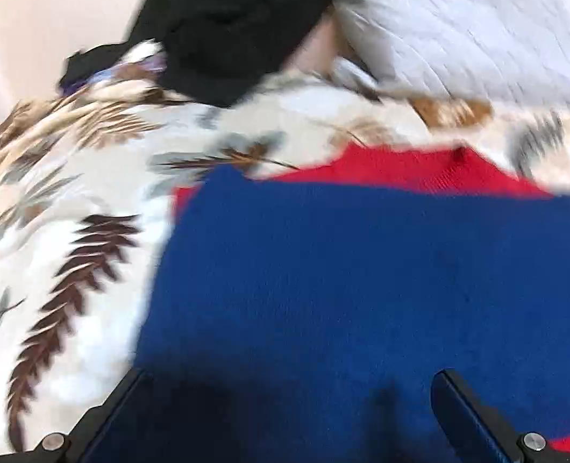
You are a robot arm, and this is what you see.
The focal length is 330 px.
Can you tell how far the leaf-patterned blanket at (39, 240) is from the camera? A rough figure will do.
24 cm
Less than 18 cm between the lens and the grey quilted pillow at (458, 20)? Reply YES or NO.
NO
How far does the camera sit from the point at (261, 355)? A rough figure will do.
14 cm
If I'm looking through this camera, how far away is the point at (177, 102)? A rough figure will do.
45 cm
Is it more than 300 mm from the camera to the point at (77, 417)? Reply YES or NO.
NO
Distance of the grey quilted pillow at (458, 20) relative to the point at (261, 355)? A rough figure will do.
51 cm
